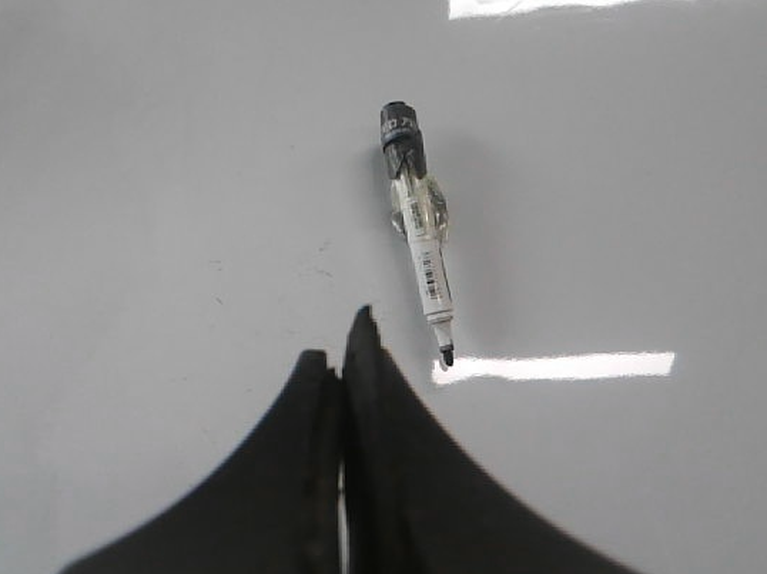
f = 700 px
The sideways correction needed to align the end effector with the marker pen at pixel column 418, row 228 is 4cm right.
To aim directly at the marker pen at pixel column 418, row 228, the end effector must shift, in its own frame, down.
